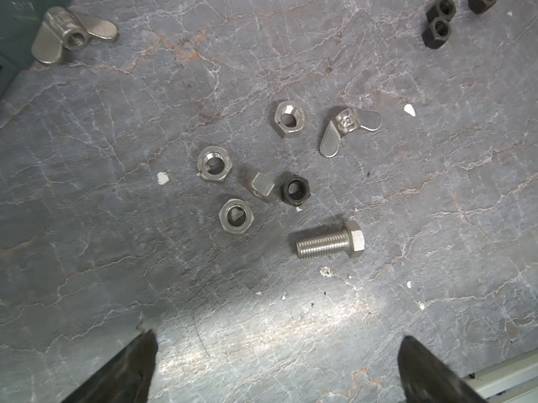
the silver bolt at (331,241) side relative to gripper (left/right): Right.
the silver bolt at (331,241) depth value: 185 millimetres.
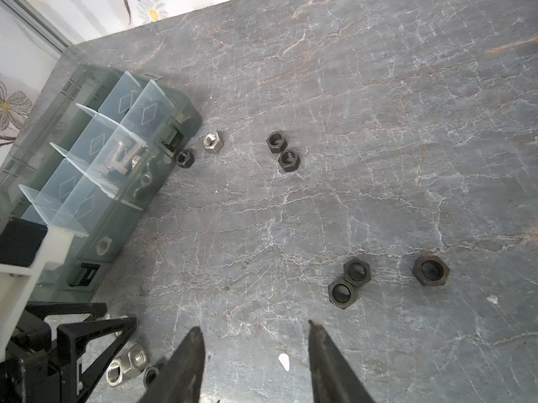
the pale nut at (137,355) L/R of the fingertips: Left.
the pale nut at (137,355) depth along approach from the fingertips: 97 millimetres.
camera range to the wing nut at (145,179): 302 millimetres.
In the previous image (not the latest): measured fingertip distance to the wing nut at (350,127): 162 millimetres.
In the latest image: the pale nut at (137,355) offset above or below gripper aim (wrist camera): 160 millimetres down.
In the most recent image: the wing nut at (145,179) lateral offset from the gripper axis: 133 millimetres to the left.
